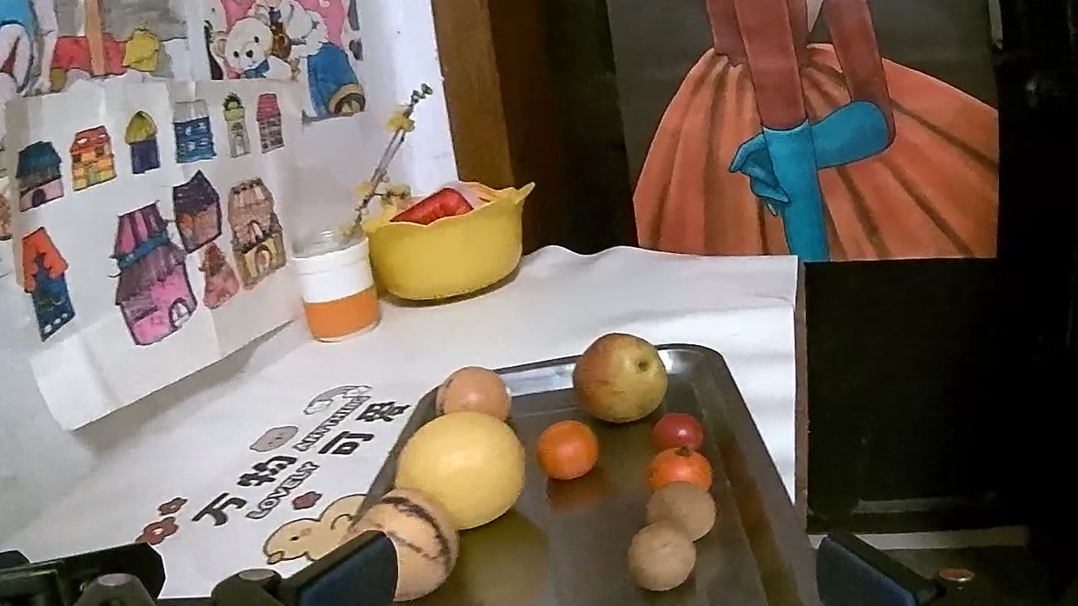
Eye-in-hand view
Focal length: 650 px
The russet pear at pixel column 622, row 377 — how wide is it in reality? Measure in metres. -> 0.055 metres.
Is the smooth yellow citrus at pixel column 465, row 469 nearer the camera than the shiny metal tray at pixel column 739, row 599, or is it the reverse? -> The shiny metal tray.
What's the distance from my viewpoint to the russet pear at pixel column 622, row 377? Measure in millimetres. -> 364 millimetres.
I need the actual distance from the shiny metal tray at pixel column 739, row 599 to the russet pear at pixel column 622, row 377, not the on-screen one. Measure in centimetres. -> 15.8 centimetres.
